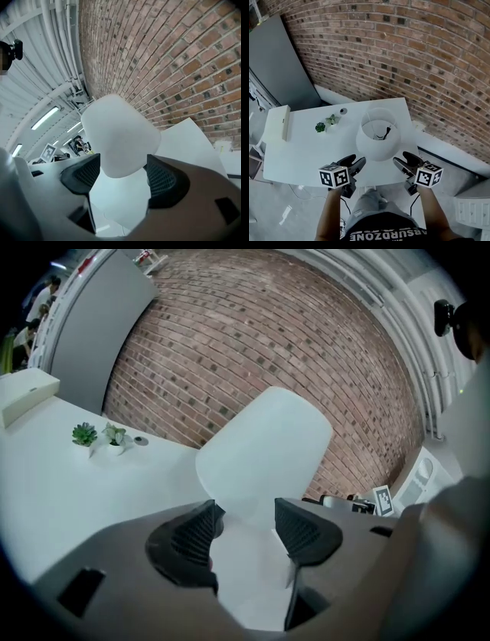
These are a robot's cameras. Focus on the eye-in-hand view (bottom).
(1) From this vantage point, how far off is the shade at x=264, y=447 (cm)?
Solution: It's roughly 14.0 cm from the lens.
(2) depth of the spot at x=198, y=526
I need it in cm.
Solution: 6.3 cm from the camera.
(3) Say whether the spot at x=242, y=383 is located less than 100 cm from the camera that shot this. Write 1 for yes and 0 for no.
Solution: 1
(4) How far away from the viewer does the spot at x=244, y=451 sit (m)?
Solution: I'd say 0.143 m.
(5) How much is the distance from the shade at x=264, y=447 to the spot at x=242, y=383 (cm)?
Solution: Looks like 57.8 cm.
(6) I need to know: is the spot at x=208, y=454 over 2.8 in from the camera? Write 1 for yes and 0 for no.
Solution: 1
